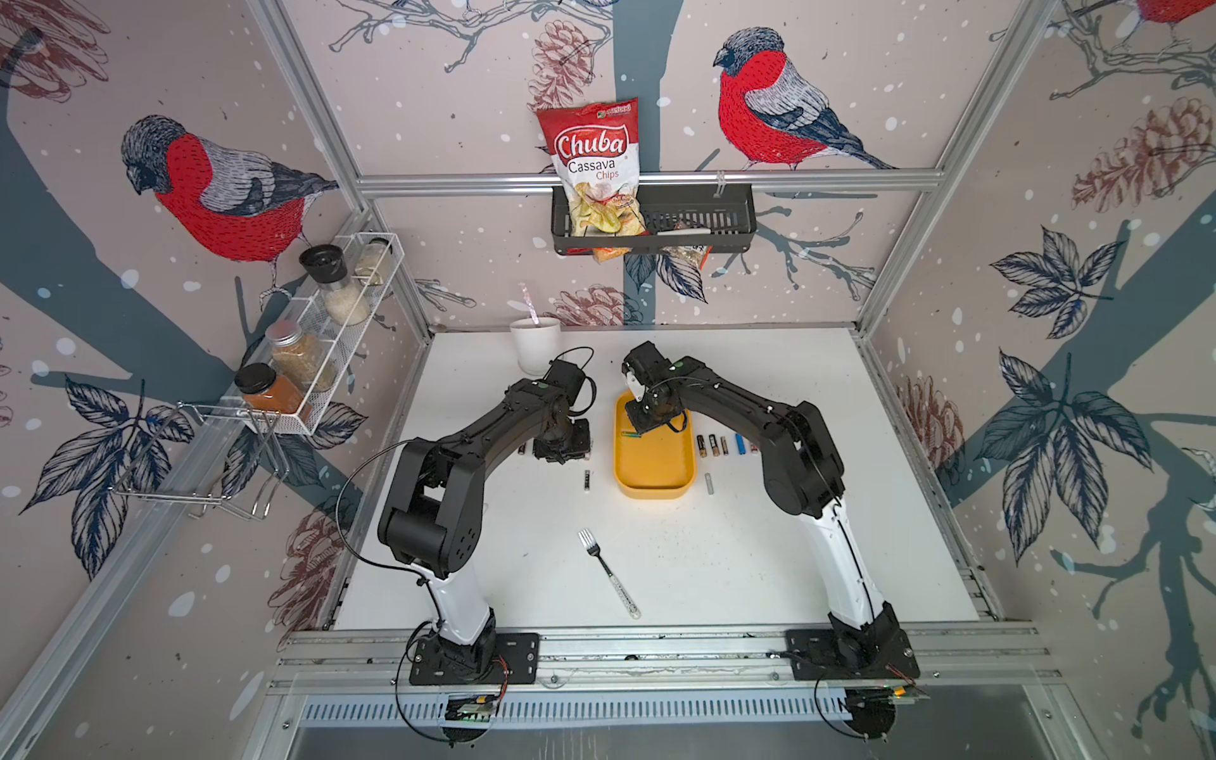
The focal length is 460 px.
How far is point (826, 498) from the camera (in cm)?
62.1
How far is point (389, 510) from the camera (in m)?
0.50
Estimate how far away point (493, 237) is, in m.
1.09
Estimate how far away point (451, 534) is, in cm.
47.9
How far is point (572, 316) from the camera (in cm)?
126.5
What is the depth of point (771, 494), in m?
0.63
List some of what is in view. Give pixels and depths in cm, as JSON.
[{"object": "small clear spice jar", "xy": [375, 254], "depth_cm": 88.4}, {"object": "silver metal fork", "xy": [589, 544], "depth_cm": 86.8}, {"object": "clear acrylic spice rack", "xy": [342, 287], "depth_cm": 77.1}]
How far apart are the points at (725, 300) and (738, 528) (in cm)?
60.5
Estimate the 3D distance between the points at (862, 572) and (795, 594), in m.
0.23
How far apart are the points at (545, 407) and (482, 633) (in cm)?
33.2
